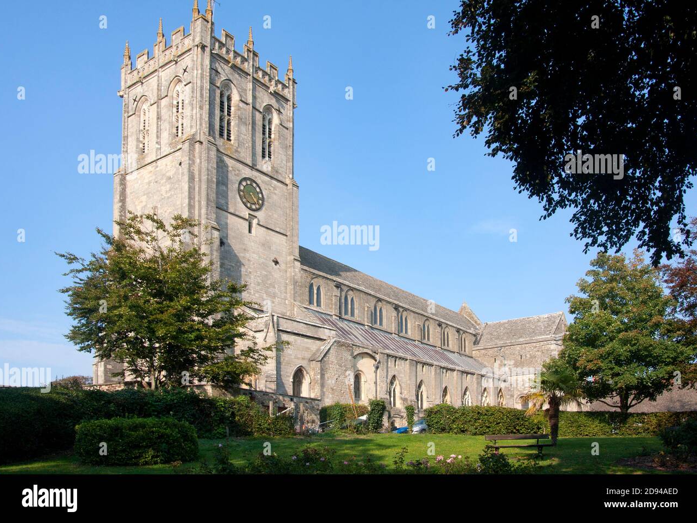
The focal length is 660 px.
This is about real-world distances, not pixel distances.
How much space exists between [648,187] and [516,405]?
5726cm

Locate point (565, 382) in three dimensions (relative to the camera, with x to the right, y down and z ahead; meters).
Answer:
(7.14, 3.97, 21.77)

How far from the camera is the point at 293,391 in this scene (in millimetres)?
39381

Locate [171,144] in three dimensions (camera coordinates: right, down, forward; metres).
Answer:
(-12.36, -8.18, 46.21)

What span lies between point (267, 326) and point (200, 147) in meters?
13.7

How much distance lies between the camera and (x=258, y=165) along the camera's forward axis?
49.2 meters

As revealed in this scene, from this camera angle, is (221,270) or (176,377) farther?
(221,270)

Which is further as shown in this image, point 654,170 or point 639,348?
point 639,348

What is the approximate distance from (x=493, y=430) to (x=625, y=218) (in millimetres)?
16621

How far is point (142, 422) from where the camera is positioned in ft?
57.6

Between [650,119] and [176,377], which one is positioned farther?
[176,377]

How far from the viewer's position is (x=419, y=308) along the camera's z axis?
70422 mm

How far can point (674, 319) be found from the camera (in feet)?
128

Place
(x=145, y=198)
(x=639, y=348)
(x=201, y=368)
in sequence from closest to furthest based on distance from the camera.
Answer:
1. (x=201, y=368)
2. (x=639, y=348)
3. (x=145, y=198)

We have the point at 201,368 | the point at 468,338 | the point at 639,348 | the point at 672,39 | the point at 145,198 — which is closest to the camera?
the point at 672,39

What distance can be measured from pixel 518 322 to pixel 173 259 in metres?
57.5

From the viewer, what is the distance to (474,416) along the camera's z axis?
31.0 m

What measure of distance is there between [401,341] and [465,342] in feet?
68.0

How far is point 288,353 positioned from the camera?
3923 cm

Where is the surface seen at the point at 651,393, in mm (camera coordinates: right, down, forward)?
(18676, 8143, 40775)

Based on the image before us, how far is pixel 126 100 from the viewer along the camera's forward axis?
5050 centimetres

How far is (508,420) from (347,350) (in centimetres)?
1492

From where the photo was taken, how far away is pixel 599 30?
13818 millimetres
